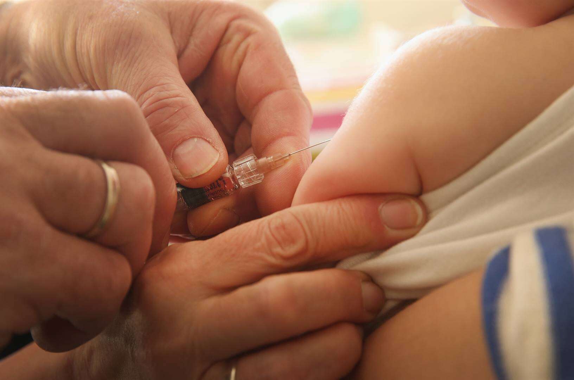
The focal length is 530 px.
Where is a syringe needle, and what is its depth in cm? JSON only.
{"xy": [308, 147], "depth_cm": 20.3}
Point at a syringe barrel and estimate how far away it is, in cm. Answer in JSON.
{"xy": [207, 191], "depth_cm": 20.3}
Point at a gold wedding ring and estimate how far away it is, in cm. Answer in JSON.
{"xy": [108, 200], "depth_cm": 13.7}
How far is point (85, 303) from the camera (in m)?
0.138
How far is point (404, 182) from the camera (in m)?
0.151
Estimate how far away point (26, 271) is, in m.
0.129
